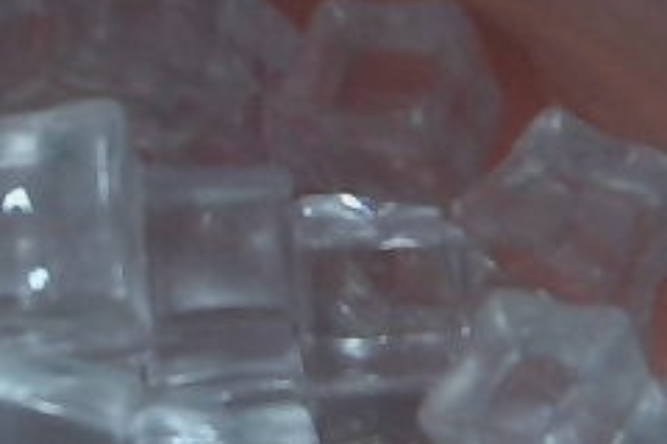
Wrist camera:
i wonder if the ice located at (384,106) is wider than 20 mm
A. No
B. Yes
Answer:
B. Yes
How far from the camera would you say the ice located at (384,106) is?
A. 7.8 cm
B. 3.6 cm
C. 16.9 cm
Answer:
C. 16.9 cm
